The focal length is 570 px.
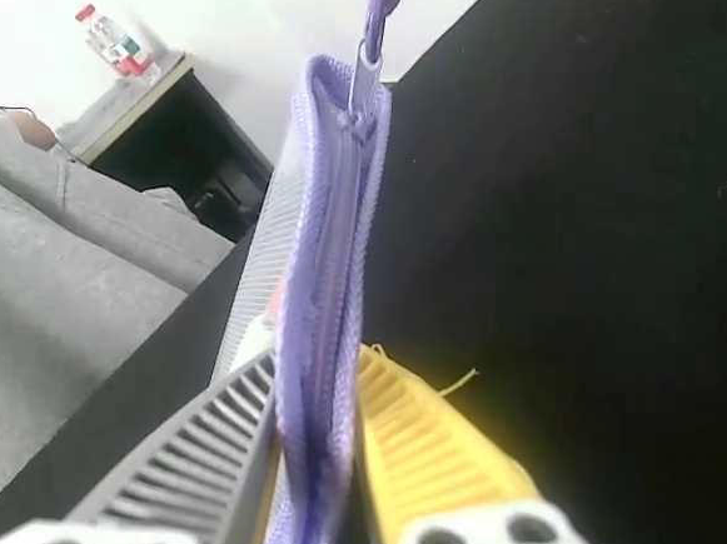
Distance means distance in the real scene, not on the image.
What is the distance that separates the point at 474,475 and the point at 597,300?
16.5 cm

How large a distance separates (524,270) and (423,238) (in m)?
0.077

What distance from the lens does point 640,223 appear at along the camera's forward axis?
24.5 centimetres

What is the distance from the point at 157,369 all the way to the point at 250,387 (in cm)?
33.3

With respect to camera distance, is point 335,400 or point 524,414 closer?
point 335,400

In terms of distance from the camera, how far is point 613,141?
28.8 cm

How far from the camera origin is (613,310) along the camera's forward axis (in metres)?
0.225

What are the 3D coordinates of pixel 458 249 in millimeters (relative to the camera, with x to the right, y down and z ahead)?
(51, -12, 304)

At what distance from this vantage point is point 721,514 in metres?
0.161

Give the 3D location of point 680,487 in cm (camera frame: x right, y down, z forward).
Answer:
(9.5, 6.4, 17.2)

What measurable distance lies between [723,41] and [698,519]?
24.2cm

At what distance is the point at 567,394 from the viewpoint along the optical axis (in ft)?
0.697

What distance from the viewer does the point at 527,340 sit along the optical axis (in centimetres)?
23.9

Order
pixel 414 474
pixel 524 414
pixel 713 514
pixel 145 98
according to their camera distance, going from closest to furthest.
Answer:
pixel 414 474 → pixel 713 514 → pixel 524 414 → pixel 145 98

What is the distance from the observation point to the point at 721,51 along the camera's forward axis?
0.284 m

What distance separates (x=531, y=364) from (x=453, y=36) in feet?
1.187

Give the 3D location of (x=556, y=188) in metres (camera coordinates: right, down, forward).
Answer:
(0.098, -0.043, 0.291)

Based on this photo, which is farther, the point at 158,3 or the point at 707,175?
the point at 158,3

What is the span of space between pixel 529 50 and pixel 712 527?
0.332 metres

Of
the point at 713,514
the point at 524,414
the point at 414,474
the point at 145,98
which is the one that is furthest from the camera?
the point at 145,98

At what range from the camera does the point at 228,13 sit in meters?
1.567

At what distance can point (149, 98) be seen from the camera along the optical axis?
1447 millimetres

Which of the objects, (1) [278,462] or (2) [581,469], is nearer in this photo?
(1) [278,462]
